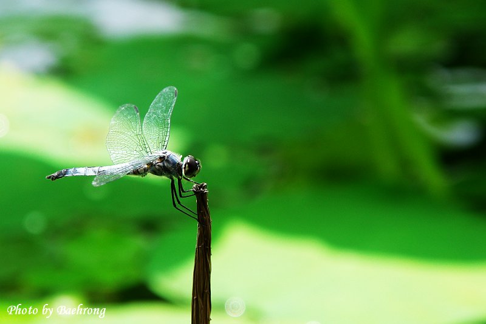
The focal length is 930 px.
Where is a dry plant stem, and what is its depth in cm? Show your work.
Location: (201, 261)
Opposite edges: (201, 323), (203, 183)
Apparent size = √((203 - 201)² + (323 - 183)²) = 140 px
Real size ≈ 3.3 cm
Distance = focal length × real size / apparent size = 930 × 3.3 / 140 = 21.9 cm
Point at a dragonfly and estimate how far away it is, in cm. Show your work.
Location: (143, 149)
Opposite edges: (47, 176), (198, 160)
Apparent size = √((198 - 47)² + (176 - 160)²) = 152 px
Real size ≈ 4.2 cm
Distance = focal length × real size / apparent size = 930 × 4.2 / 152 = 25.7 cm
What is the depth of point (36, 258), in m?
0.370
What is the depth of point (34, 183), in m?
0.366
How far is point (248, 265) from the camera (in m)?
0.320
